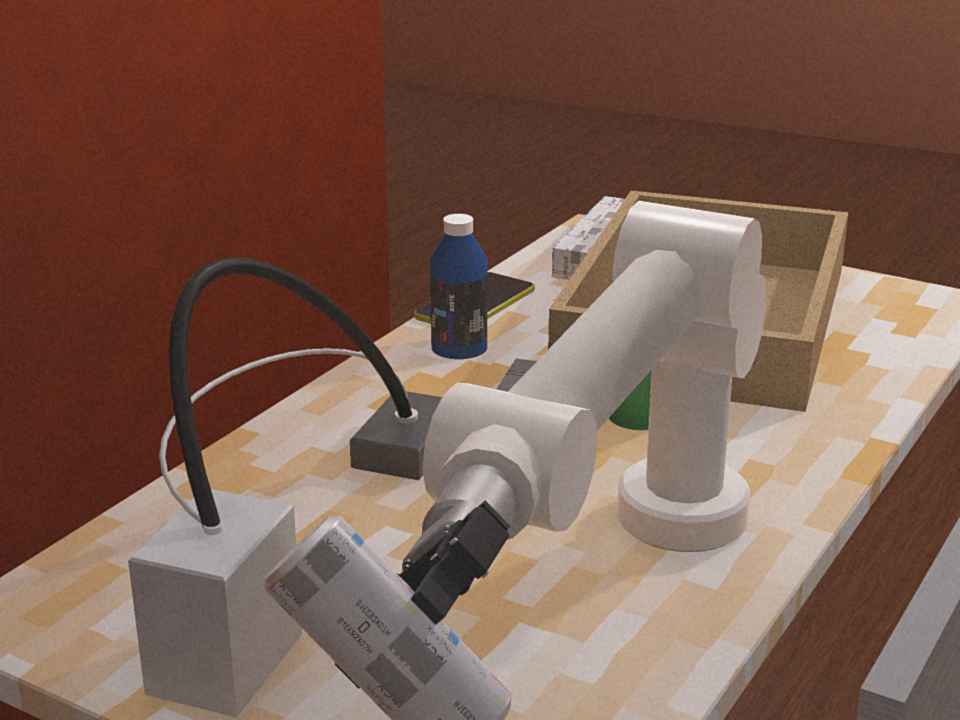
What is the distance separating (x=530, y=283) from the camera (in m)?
1.690

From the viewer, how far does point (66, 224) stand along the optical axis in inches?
61.84

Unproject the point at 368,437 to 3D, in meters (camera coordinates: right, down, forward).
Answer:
(-0.100, 0.069, 1.304)

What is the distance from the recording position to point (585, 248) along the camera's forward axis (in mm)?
1708

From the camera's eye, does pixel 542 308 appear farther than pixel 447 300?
Yes

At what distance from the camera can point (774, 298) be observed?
166.2 centimetres

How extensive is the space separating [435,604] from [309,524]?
20.29 inches

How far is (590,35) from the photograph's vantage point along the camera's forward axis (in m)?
5.176

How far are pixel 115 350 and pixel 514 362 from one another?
506mm

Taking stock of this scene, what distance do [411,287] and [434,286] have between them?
226.6 cm

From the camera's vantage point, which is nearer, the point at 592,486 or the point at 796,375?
the point at 592,486

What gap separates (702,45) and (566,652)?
420.5 centimetres

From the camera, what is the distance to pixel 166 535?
1003mm

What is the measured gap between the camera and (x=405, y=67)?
5.555 m

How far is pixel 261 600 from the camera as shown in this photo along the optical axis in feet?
3.325

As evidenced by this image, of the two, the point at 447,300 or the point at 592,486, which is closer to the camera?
the point at 592,486

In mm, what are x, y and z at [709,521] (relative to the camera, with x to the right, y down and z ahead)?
(185, 131, 1178)
